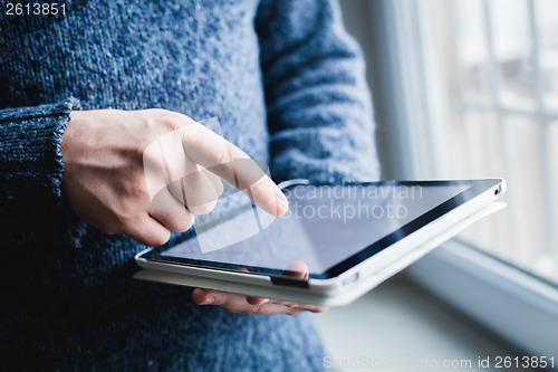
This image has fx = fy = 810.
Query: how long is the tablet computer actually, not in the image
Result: 0.269 m
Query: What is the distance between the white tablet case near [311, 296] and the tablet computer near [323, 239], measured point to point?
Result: 0.088 m
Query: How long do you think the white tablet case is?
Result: 0.243 m
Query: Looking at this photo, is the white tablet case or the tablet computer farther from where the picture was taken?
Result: The tablet computer
